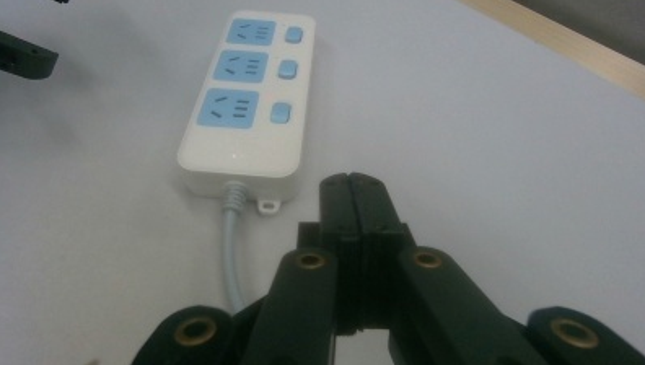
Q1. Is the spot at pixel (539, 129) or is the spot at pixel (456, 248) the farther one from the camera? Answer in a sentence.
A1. Checking the spot at pixel (539, 129) against the spot at pixel (456, 248), the farther from the camera turns out to be the spot at pixel (539, 129).

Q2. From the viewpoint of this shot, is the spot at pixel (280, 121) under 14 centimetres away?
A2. nope

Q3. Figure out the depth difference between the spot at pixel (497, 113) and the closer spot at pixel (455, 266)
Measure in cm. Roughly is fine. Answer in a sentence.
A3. The difference in camera distance, the spot at pixel (497, 113) minus the spot at pixel (455, 266), is 21 centimetres.

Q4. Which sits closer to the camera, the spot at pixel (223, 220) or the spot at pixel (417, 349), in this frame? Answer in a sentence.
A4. Of the spot at pixel (223, 220) and the spot at pixel (417, 349), the one in front from the camera's view is the spot at pixel (417, 349).

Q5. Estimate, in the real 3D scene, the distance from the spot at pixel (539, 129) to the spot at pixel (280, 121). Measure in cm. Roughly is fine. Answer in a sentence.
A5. As the crow flies, the spot at pixel (539, 129) to the spot at pixel (280, 121) is 20 centimetres.

